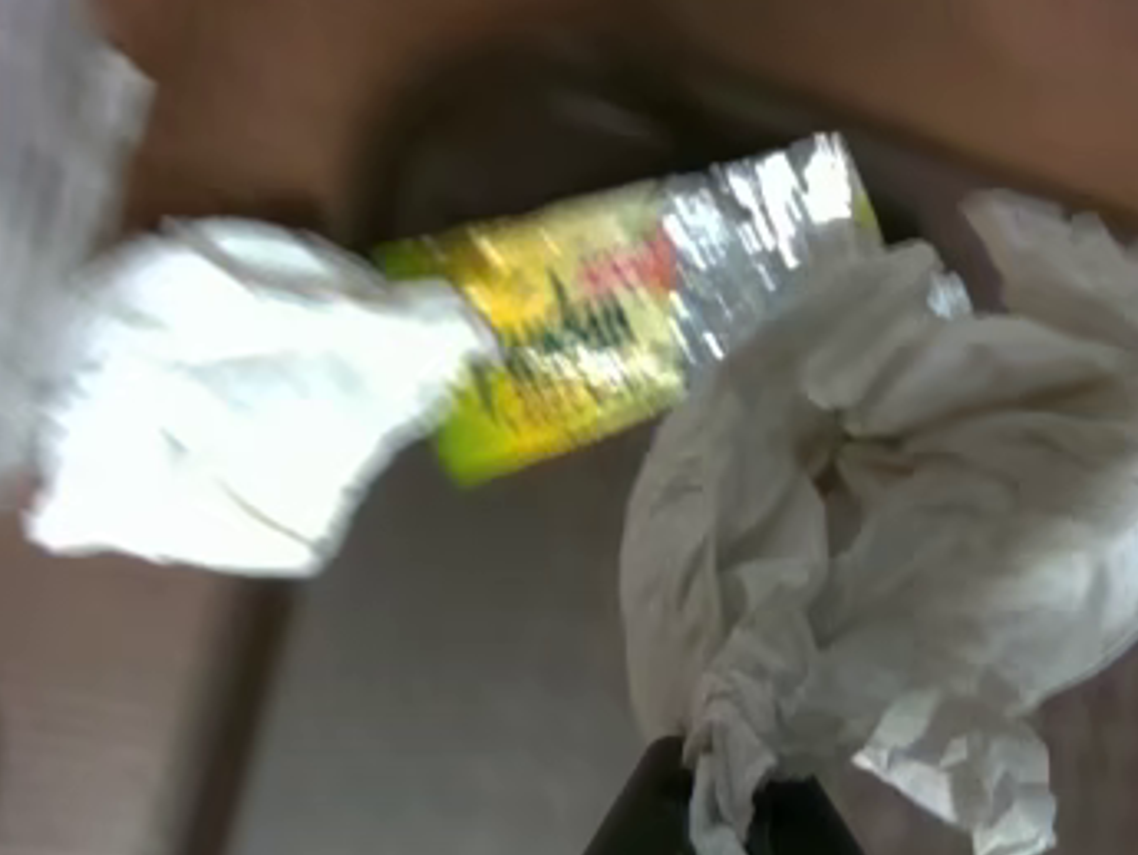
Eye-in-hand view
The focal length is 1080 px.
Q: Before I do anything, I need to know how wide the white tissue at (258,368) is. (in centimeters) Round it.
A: 7cm
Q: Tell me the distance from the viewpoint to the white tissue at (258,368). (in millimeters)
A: 221mm
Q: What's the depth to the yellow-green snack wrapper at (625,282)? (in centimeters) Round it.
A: 26cm
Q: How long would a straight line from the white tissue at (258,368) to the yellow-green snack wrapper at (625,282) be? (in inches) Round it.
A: 3in
